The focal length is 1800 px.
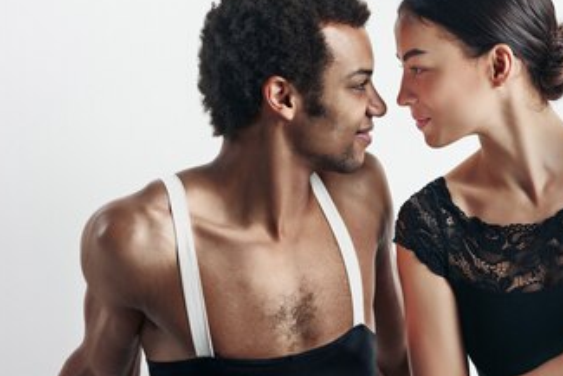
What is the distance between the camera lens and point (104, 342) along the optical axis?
361 cm

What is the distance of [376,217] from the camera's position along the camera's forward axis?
368cm

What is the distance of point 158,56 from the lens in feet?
16.3

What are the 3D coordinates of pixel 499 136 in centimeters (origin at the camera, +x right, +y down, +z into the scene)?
(42, -10, 346)

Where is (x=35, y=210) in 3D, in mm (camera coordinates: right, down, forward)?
(-653, 60, 4817)

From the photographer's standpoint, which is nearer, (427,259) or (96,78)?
(427,259)

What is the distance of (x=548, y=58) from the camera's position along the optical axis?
11.3 ft

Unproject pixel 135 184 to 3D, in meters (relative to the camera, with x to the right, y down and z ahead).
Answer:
(-0.39, -0.01, 4.80)

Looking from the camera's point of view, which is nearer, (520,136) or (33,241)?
(520,136)

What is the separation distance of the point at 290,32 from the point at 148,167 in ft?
4.85

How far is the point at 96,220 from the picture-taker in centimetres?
346

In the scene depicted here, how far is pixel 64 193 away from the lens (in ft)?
15.8

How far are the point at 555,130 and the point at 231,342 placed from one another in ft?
2.47

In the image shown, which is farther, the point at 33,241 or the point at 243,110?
the point at 33,241

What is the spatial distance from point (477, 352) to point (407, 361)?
371 mm

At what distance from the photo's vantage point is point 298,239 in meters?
3.57

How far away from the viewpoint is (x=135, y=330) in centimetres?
358

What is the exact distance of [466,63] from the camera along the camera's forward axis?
3406 millimetres

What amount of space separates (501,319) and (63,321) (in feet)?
5.31

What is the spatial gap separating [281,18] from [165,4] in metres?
1.65

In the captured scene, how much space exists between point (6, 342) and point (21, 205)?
0.37 m
